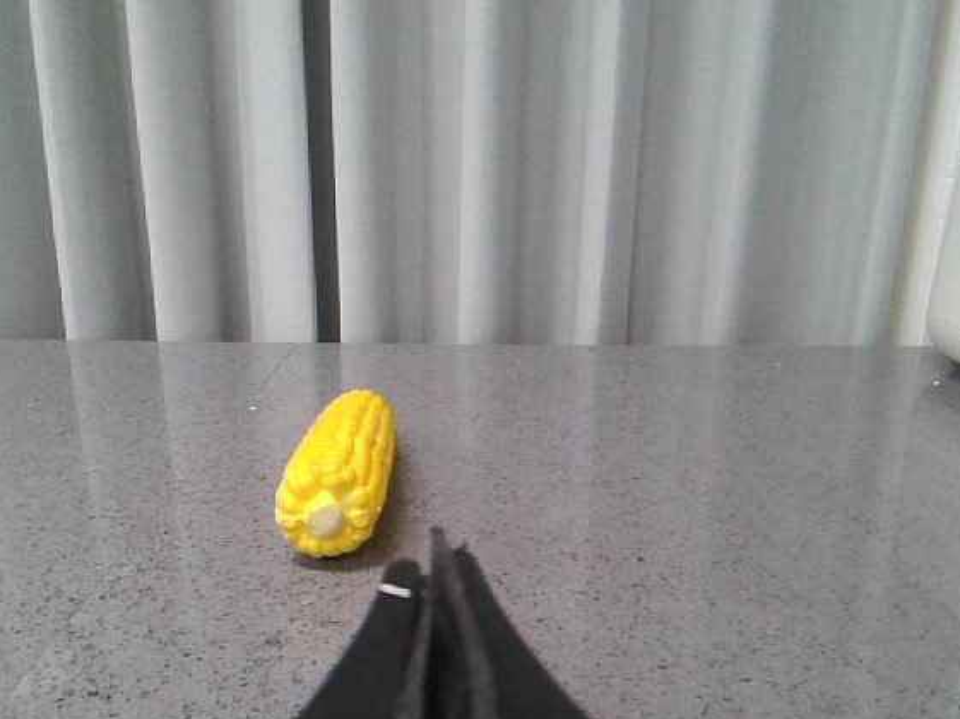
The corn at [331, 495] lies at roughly 361 mm from the camera.
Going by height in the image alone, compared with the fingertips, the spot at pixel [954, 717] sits lower.
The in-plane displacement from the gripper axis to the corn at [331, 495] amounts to 42 mm left and 98 mm down.
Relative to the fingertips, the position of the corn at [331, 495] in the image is higher.
